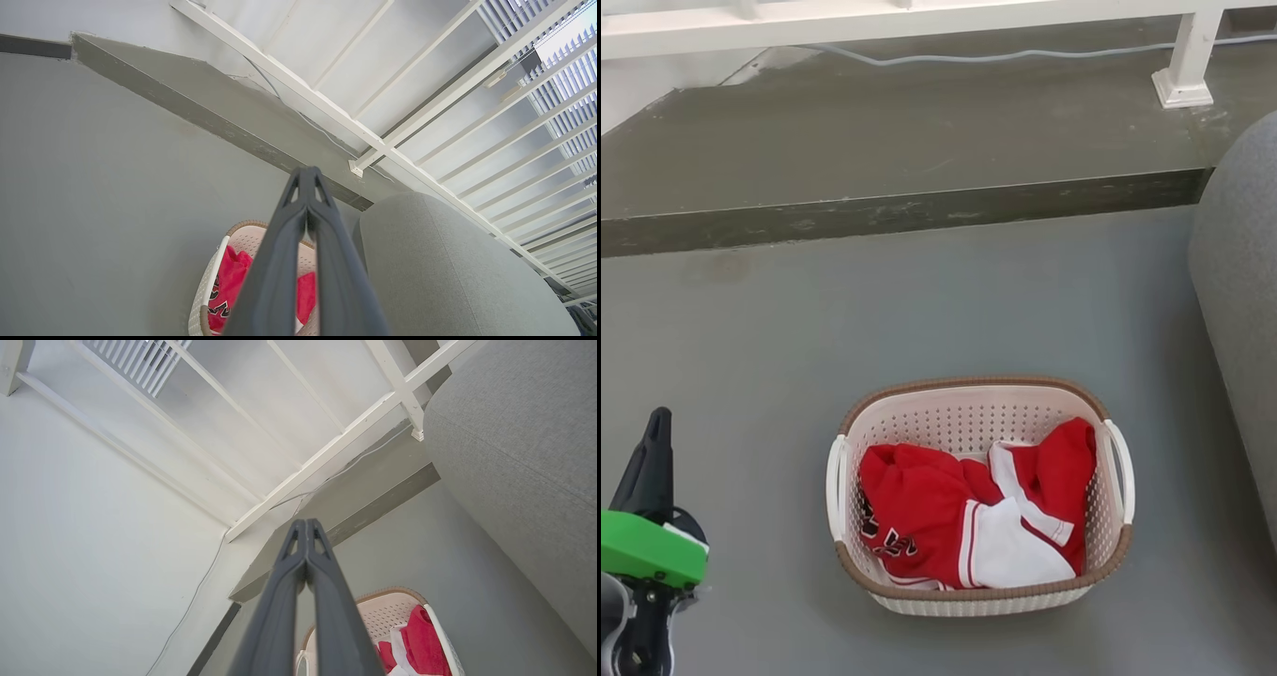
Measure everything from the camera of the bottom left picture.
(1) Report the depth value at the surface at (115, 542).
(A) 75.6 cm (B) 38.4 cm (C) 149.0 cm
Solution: (A) 75.6 cm
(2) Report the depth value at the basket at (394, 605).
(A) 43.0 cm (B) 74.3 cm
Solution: (A) 43.0 cm
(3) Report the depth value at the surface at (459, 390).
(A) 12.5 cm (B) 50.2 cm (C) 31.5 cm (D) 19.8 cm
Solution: (C) 31.5 cm
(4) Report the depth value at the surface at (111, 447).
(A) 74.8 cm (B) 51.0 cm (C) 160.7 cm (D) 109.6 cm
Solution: (A) 74.8 cm
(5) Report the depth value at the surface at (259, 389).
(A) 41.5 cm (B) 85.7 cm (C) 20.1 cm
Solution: (B) 85.7 cm
